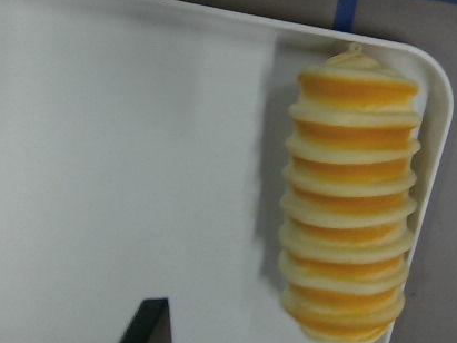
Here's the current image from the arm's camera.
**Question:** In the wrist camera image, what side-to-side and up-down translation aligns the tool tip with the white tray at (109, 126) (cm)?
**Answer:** 10.3 to the left / 4.3 up

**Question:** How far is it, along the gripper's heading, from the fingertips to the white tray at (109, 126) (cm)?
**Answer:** 11.2

